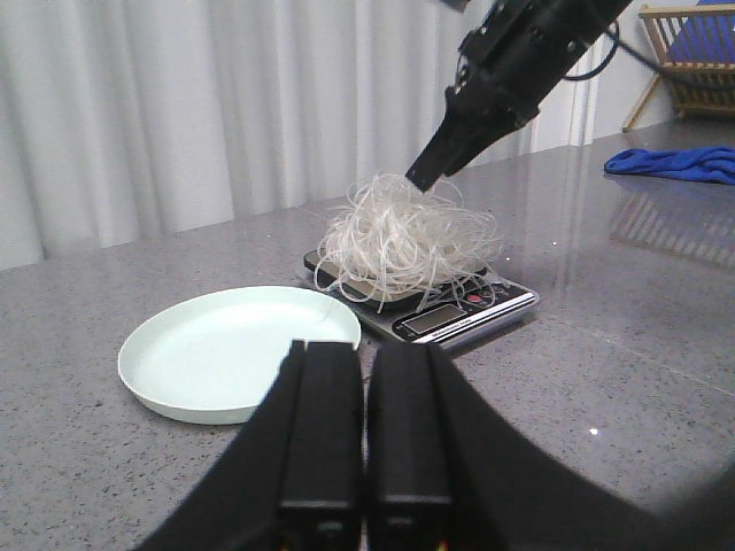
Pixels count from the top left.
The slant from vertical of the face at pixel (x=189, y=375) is 88°.
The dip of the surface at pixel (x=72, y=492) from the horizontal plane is 0°.
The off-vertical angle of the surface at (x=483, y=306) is 86°.
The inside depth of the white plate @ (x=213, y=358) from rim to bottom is 18 mm.
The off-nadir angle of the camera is 66°.
